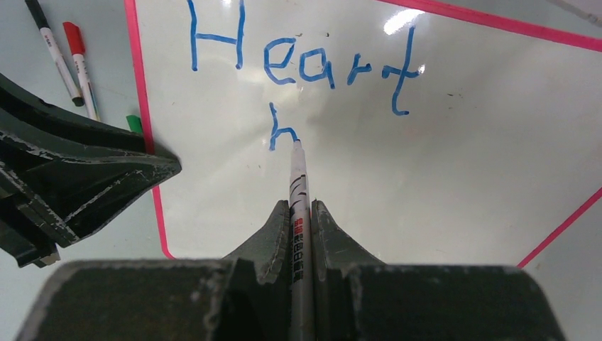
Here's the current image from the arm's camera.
(1) Looking at this photo, is the point at (67, 253) or the point at (360, 92) farther from where the picture was taken?
[A] the point at (360, 92)
[B] the point at (67, 253)
Solution: [B]
(2) Of the two, the point at (135, 28) and the point at (216, 155), which is closest to the camera?
[A] the point at (216, 155)
[B] the point at (135, 28)
Solution: [B]
(3) What's nearer the camera in this picture, the point at (507, 224) or the point at (229, 87)?
[A] the point at (229, 87)
[B] the point at (507, 224)
Solution: [A]
(4) In this picture, how far from the camera is the point at (416, 42)?
[A] 8.5 cm
[B] 4.2 cm
[C] 17.4 cm
Solution: [C]
